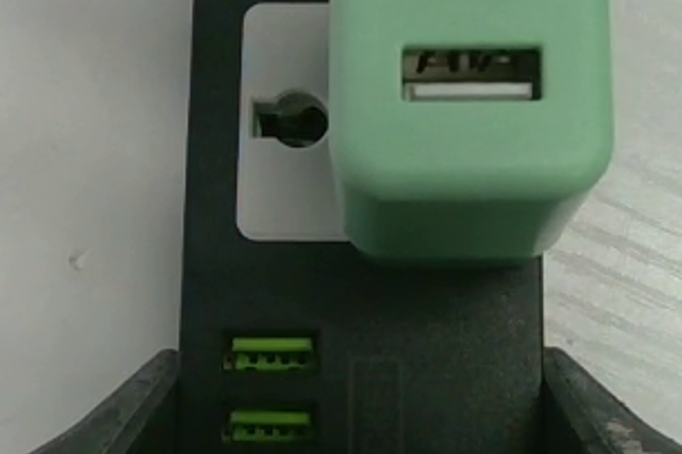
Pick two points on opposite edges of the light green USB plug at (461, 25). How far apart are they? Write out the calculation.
Real size ≈ 2.4 cm
Opposite edges: (332, 25), (607, 25)
Size in the image = 607 − 332 = 275 px
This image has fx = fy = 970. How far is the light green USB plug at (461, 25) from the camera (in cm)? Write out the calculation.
Depth = focal length × real size ÷ size in the image = 970 × 2.4 ÷ 275 = 8.5 cm
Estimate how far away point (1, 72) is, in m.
0.167
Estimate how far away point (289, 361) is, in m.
0.127
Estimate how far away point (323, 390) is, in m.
0.126
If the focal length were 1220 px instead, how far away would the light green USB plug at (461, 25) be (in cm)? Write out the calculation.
Depth = focal length × real size ÷ size in the image = 1220 × 2.4 ÷ 275 = 10.6 cm
